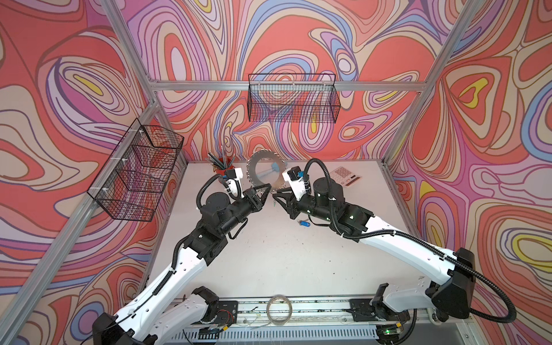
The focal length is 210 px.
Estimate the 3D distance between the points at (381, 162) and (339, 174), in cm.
32.2
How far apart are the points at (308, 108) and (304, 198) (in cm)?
61.3
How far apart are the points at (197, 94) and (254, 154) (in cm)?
53.4
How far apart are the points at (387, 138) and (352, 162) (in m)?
0.224
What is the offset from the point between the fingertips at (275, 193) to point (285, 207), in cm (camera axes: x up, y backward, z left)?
-4.2, 3.8, -3.1
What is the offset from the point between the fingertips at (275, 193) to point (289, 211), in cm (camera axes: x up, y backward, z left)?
-5.1, 5.7, -4.3
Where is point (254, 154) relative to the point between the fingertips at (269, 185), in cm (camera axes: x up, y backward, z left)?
9.8, 0.6, 4.8
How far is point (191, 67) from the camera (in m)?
0.887
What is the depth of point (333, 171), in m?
1.190
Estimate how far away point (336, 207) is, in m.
0.519
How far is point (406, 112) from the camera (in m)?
1.055
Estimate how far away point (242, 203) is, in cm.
59.5
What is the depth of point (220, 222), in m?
0.525
